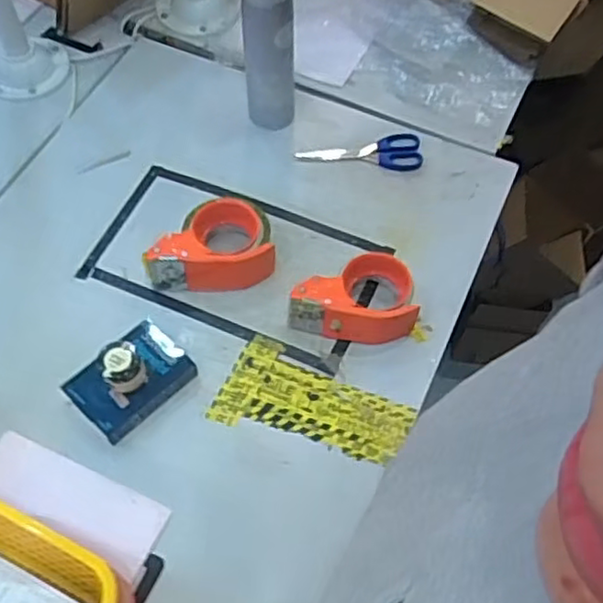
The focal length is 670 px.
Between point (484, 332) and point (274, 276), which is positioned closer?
point (274, 276)

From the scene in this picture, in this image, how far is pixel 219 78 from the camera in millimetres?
1062

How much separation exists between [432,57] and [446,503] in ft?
2.77

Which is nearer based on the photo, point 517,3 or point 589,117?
point 517,3

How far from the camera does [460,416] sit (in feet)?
1.12

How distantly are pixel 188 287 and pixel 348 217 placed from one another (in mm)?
227

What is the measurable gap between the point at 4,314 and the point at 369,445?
0.46 m

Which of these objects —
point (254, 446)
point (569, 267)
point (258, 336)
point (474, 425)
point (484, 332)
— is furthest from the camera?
point (484, 332)

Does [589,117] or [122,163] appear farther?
[589,117]

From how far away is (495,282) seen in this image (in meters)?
1.34

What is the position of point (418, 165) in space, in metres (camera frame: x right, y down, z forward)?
(0.162, -0.185, 0.933)

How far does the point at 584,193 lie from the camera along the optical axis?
1.65m

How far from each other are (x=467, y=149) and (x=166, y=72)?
46.8 cm

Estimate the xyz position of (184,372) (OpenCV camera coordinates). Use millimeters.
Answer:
(-130, 79, 742)

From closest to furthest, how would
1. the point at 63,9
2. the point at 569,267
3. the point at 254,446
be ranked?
the point at 254,446 < the point at 63,9 < the point at 569,267

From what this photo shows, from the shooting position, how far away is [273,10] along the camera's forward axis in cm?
84.0

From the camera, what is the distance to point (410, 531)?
0.31m

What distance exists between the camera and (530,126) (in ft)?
5.01

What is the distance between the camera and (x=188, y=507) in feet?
2.24

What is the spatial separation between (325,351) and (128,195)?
35.4cm

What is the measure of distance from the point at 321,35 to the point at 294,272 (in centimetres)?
44.0

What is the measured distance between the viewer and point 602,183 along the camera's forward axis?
163.4 centimetres

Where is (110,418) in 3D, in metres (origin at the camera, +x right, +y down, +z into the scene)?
(-0.202, 0.124, 0.709)
